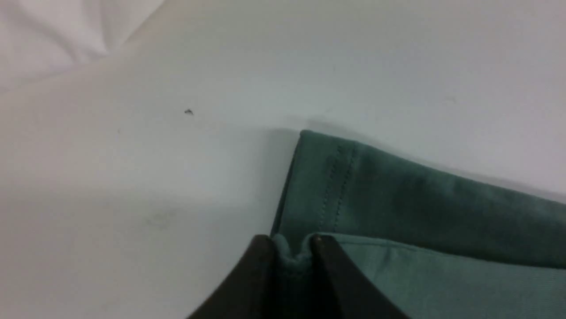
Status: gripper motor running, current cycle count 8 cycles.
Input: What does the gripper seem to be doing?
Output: Grasping or folding a piece of cloth
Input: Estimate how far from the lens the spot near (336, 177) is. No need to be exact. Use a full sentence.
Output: The distance between the camera and the spot near (336, 177) comes out to 157 millimeters.
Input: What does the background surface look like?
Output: Plain, smooth and off-white
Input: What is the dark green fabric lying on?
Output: A pale, whitish surface
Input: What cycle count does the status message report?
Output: The status message reports 8 cycles.
